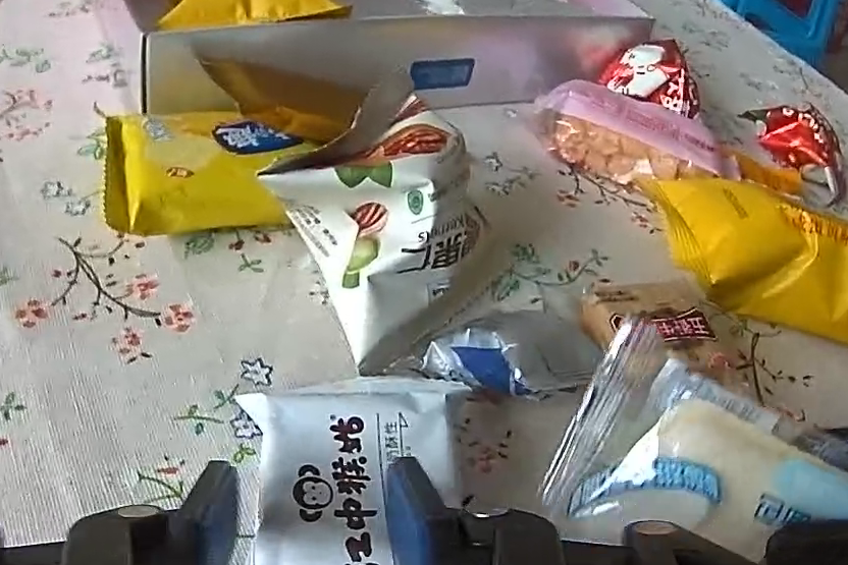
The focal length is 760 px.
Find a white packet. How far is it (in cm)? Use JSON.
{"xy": [395, 233], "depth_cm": 20.4}
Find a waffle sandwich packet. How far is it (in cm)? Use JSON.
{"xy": [656, 445], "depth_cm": 15.1}
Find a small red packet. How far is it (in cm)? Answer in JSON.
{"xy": [650, 72], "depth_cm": 32.1}
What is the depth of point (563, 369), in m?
0.210
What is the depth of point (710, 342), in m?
0.204
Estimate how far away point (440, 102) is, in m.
0.319
